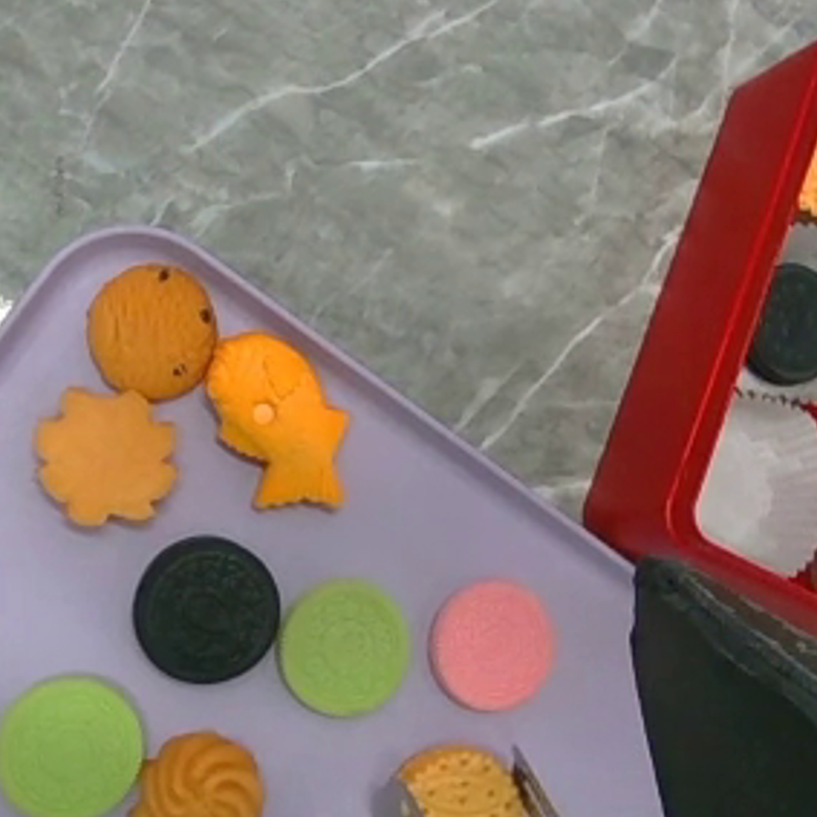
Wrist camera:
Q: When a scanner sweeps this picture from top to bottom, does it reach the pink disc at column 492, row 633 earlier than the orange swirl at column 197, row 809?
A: yes
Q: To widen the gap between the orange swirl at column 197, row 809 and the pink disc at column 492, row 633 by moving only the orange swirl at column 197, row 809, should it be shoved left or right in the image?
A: left
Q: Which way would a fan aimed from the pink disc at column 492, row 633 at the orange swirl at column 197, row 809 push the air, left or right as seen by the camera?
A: left
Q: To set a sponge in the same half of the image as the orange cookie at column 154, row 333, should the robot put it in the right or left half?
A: left
